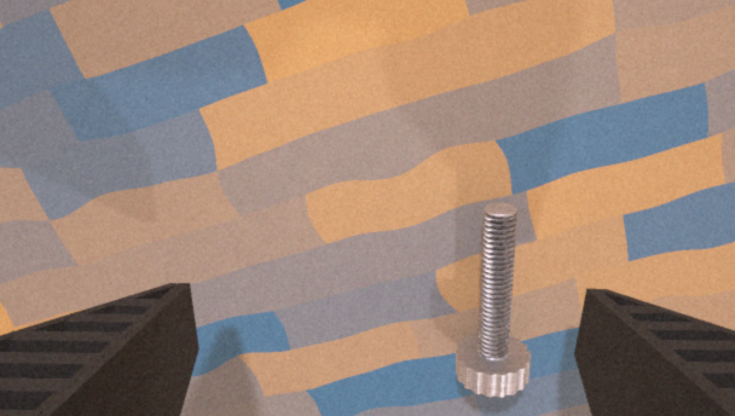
Operator: How far away does the bolt at [493, 351] sit from the point where this was shot?
(A) 11.6 cm
(B) 17.9 cm
(C) 42.7 cm
(D) 27.6 cm
Robot: (A) 11.6 cm
Operator: How far away does the spot at [287, 364] sit from the point where this was shot?
(A) 13.1 cm
(B) 6.5 cm
Robot: (A) 13.1 cm
Operator: How far away does the spot at [670, 78] sit from the point where this was shot?
(A) 5.7 cm
(B) 10.4 cm
Robot: (B) 10.4 cm
